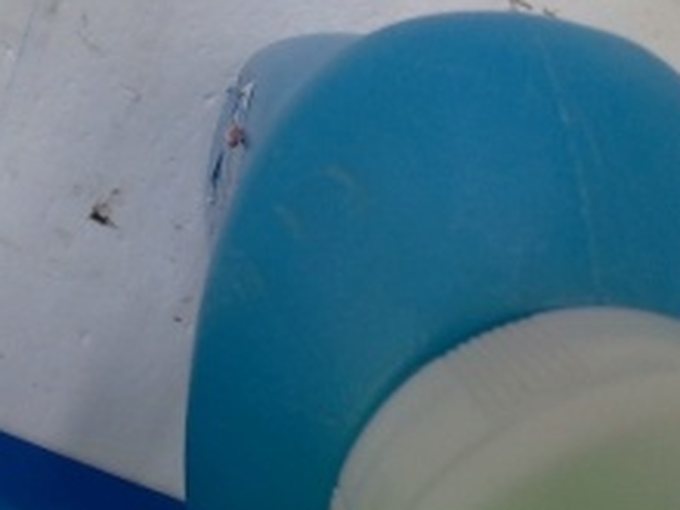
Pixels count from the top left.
What is the distance between point column 193, row 304 and point column 656, row 122, measured point to point? Report lengths in inches.
Answer:
7.2 in
What is the distance between point column 7, row 295 and point column 128, row 153, measured point to point? Report lengths in inches.
Answer:
2.5 in
What is the distance between point column 180, row 47 and point column 146, row 78, measured point to point? Report lengths in inches.
Answer:
0.6 in
quick check: point column 656, row 122 or point column 146, row 78 closer to cam?
Answer:
point column 656, row 122
Need depth of point column 180, row 47 from the camera. Report lengths in inches.
Answer:
7.9 in
